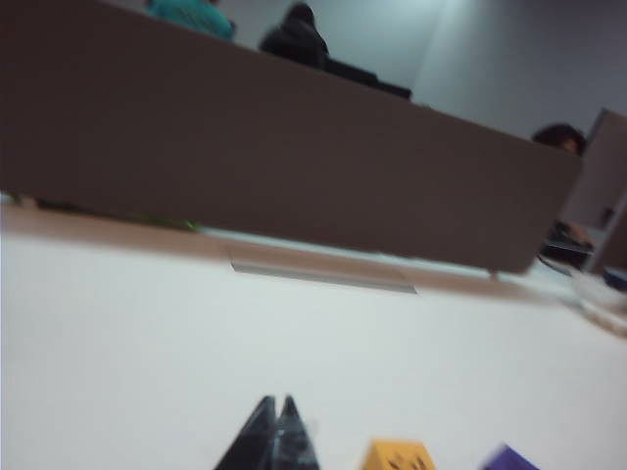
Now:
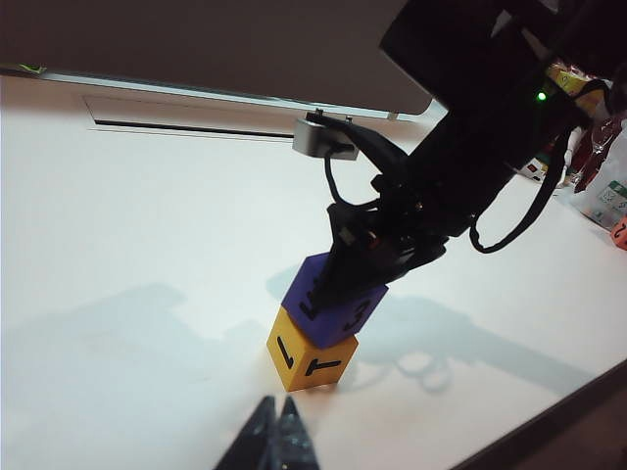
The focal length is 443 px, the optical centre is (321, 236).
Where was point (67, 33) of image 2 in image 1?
[224, 201]
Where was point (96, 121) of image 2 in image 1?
[234, 268]
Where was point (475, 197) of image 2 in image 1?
moved
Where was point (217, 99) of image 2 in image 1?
[331, 253]
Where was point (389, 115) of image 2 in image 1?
[489, 273]
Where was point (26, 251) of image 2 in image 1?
[172, 369]
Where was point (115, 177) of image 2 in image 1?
[244, 314]
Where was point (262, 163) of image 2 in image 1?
[367, 310]
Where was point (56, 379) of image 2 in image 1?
out of view
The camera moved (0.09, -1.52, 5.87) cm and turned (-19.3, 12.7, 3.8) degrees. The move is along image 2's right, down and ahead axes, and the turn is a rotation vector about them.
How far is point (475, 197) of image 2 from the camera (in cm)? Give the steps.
Match in image 1: it moved, so can't triangulate
Depth: about 27.5 cm
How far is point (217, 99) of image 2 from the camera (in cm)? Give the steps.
Match in image 1: (331, 253)
Lens distortion: small
Without the rotation = (331, 253) rotated by (19.3, -12.7, -3.8) degrees = (225, 101)
Parallax in x = 225 - 217 = 8 px, too small to triangulate
Depth: about 83.0 cm
